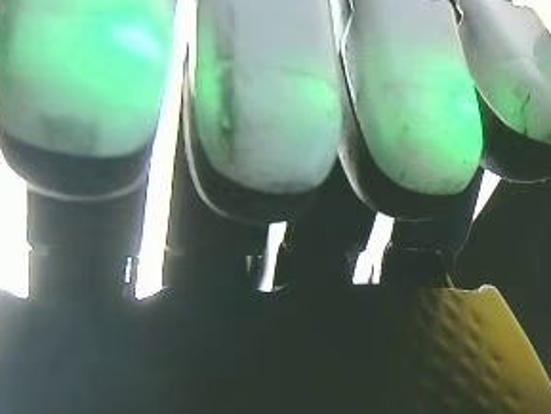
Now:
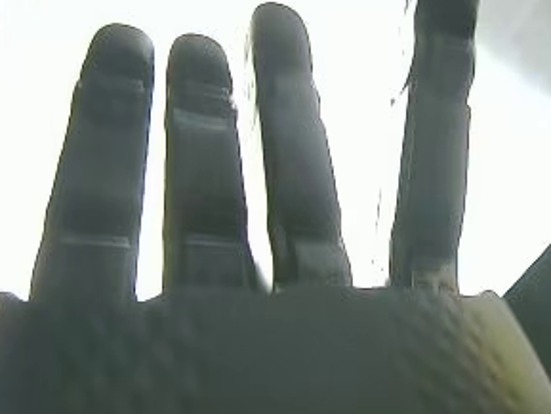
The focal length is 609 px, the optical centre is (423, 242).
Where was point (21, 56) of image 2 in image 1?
out of view
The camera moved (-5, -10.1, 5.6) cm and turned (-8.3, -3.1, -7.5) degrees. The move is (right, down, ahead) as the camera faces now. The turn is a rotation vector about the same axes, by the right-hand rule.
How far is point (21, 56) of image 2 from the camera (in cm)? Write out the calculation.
In image 1: out of view, so can't triangulate
Depth: about 32.0 cm
